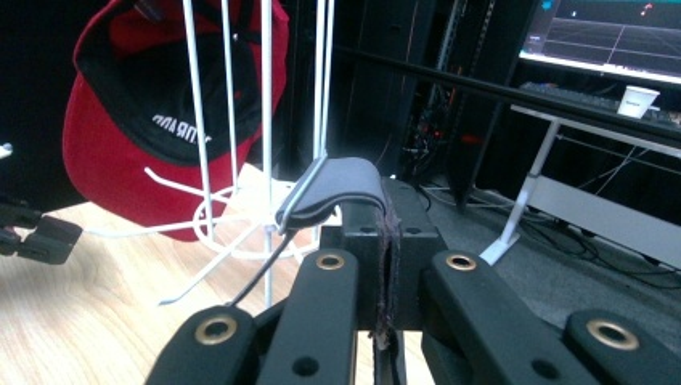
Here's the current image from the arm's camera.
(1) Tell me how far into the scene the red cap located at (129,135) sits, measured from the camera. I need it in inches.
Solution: Around 13.2 inches.
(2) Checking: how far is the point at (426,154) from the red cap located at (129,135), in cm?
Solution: 172.4 centimetres or so.
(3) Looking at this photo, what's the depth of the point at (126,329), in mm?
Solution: 379 millimetres from the camera.
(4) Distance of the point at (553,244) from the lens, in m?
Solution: It's about 1.726 metres away.
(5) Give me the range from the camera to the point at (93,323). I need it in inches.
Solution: Roughly 15.0 inches.
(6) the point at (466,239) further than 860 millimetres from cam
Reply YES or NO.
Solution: YES
